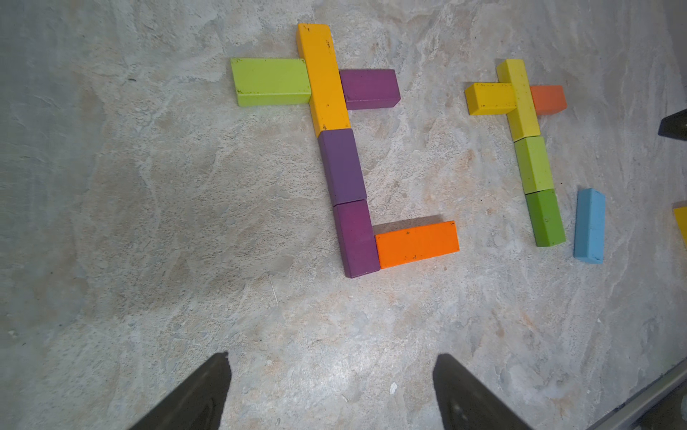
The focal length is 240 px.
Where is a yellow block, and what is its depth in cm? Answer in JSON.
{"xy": [313, 36], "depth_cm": 20.5}
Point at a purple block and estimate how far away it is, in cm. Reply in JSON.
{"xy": [370, 85], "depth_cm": 21.8}
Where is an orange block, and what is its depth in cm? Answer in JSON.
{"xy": [423, 242], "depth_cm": 21.8}
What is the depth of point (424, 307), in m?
0.227
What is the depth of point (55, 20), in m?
0.164
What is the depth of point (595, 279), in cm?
30.7
